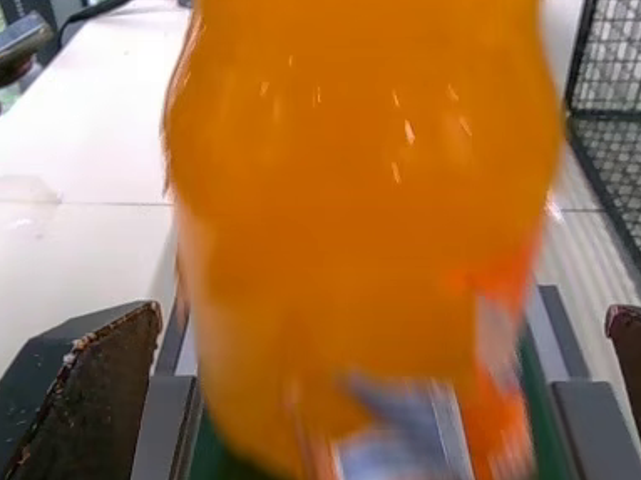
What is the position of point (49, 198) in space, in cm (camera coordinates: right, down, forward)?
(-15.9, -2.5, 39.0)

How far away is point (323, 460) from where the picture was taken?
11.0cm

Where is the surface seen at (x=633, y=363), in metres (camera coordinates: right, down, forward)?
(0.045, 0.018, 0.093)

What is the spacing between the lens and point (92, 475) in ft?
0.239

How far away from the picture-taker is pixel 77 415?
70 millimetres

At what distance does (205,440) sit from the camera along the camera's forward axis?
0.149 meters

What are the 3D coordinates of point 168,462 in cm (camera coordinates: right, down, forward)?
(-3.4, 5.0, 14.5)

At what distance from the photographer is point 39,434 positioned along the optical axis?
6.2 cm

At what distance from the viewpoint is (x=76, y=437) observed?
6.9cm

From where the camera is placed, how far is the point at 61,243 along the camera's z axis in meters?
0.347

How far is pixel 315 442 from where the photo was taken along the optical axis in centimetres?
11.0

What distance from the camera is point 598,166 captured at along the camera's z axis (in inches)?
14.25
